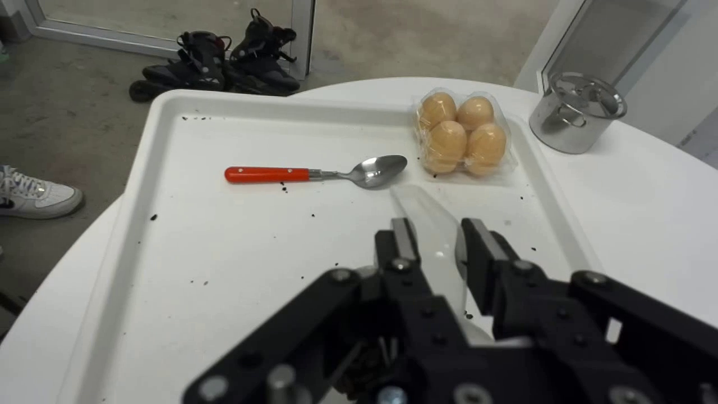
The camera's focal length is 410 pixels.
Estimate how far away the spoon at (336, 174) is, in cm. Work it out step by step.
Physical span ≈ 17.9 cm
Opposite edges: (230, 182), (402, 170)
Span in the image = √((402 - 230)² + (182 - 170)²) = 172 px
Depth = focal length × physical span / span in the image = 410 × 17.9 / 172 = 42.7 cm
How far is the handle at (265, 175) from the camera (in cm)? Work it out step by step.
Physical span ≈ 8.4 cm
Opposite edges: (224, 175), (309, 175)
Span in the image = 309 - 224 = 85 px
Depth = focal length × physical span / span in the image = 410 × 8.4 / 85 = 40.5 cm
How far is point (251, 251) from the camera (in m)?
0.38
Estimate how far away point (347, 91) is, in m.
0.53
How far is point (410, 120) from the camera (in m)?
0.51
